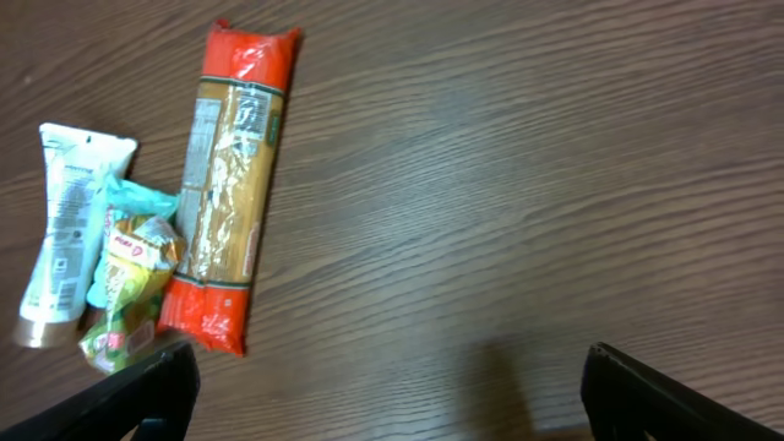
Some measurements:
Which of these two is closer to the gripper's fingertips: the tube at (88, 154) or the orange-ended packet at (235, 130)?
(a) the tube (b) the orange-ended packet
b
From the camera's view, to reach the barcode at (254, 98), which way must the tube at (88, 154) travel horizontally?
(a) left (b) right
b
